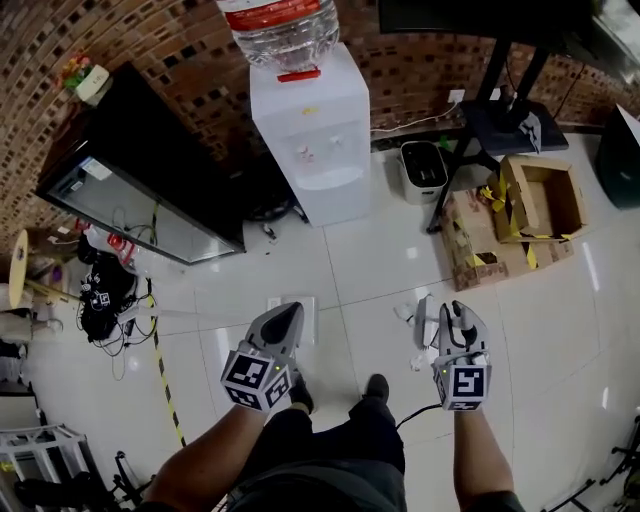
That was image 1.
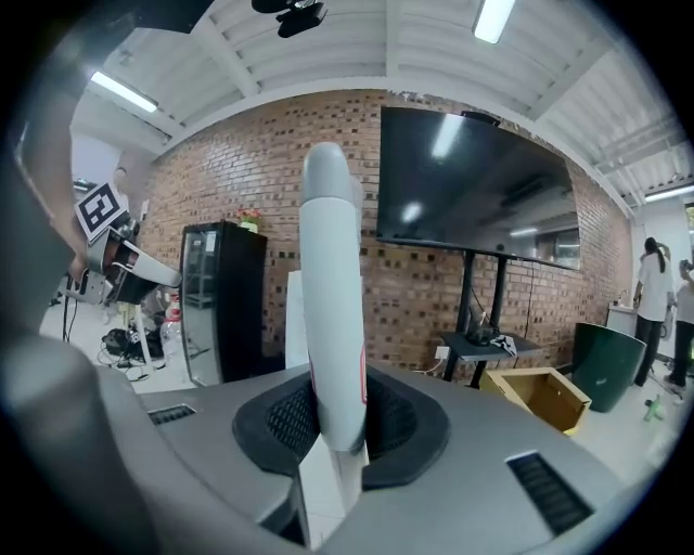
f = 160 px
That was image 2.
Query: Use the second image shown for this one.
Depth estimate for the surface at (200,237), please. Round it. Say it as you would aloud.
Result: Seventy-three centimetres.
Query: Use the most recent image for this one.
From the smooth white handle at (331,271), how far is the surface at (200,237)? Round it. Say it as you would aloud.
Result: One hundred seven centimetres.
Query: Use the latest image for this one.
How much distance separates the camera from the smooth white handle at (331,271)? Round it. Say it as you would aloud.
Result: Seven centimetres.
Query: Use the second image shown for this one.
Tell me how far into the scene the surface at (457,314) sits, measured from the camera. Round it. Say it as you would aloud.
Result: Ninety-seven centimetres.
